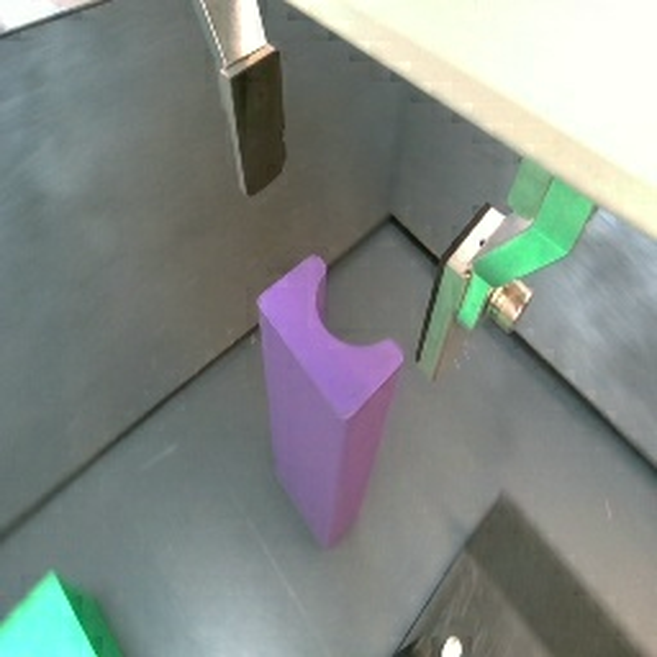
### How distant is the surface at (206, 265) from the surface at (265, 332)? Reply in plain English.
I get 15.9 cm.

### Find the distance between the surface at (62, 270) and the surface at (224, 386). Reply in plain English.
About 13.0 cm.

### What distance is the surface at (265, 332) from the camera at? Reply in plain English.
Its depth is about 18.3 cm.

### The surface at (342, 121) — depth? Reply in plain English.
That's 37.8 cm.

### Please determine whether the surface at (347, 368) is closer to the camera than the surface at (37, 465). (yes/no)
yes

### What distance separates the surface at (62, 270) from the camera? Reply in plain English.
That's 27.2 cm.

